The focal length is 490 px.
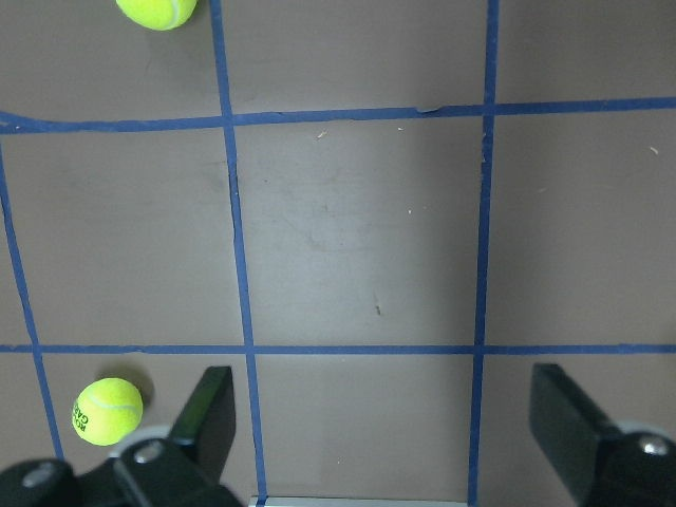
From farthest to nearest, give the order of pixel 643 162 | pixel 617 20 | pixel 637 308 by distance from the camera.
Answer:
pixel 637 308 → pixel 643 162 → pixel 617 20

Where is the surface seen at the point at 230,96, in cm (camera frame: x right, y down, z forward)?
(-10.7, -14.3, 45.6)

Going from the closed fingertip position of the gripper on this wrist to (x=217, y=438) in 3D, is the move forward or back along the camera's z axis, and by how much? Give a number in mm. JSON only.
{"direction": "back", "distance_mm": 34}

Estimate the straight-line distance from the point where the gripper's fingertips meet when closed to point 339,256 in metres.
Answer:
0.334

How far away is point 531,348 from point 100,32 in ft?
1.679

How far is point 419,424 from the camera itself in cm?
53.7

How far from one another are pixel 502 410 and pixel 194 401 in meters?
0.471

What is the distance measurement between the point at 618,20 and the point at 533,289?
248 millimetres

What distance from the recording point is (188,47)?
0.446 m

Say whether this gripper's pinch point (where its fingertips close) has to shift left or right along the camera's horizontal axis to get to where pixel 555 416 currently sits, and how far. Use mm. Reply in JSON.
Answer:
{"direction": "right", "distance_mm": 42}

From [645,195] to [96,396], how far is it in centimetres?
56.7

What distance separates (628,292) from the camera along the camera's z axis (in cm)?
48.0

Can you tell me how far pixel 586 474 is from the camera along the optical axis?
4.18 inches

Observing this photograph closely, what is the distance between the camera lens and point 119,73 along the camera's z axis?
457mm

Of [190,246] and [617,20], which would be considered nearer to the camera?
[617,20]

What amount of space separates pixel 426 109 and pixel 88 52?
31.5 cm

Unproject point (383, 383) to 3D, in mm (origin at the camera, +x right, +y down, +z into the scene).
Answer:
(40, 141, 527)

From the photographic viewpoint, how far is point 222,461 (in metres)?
0.130

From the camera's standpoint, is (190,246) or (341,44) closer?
(341,44)

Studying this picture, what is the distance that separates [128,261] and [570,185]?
0.441 metres

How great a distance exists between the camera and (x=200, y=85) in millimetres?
455

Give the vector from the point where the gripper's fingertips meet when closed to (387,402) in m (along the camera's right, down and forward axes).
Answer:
(0.032, 0.124, 0.374)

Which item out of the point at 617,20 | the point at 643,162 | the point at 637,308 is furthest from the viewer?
the point at 637,308

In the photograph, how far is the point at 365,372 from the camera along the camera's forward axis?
525mm

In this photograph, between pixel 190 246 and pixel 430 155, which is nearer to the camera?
pixel 430 155

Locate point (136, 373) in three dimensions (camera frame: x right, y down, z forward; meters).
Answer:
(-0.232, 0.134, 0.546)

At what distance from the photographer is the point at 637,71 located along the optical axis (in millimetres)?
425
